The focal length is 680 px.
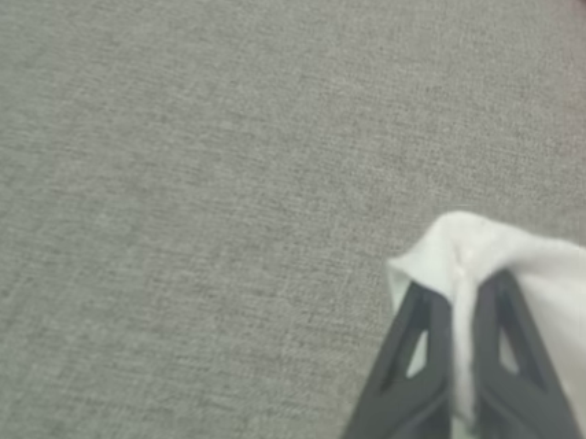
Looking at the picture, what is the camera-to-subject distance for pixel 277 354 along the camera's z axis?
157mm

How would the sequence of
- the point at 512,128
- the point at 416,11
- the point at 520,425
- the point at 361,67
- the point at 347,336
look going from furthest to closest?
the point at 416,11 → the point at 361,67 → the point at 512,128 → the point at 347,336 → the point at 520,425

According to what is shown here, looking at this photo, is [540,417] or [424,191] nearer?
[540,417]

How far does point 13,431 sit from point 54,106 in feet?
0.341

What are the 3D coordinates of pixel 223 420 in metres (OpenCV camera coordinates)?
(-0.014, 0.041, 0.146)

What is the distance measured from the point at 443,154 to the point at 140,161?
0.283 ft

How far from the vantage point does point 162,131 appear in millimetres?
211

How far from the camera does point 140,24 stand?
25.6 cm

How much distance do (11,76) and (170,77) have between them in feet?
0.146

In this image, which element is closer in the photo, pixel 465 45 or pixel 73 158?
pixel 73 158

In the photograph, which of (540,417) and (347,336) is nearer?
(540,417)

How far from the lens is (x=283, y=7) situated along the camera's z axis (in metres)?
0.272

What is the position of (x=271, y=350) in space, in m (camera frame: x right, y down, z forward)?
(-0.004, 0.029, 0.157)

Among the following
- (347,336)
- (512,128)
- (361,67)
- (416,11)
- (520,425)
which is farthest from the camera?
(416,11)

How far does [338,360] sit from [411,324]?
67 millimetres

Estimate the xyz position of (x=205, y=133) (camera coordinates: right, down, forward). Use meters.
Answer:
(-0.024, -0.025, 0.211)

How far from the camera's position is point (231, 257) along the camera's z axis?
177 millimetres

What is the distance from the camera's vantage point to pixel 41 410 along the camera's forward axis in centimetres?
15.0

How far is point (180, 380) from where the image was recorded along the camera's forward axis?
0.153 m

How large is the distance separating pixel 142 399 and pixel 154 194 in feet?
0.199

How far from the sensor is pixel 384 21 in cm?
27.0

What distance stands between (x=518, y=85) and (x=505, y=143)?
39 millimetres

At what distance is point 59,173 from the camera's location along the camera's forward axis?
19.8cm
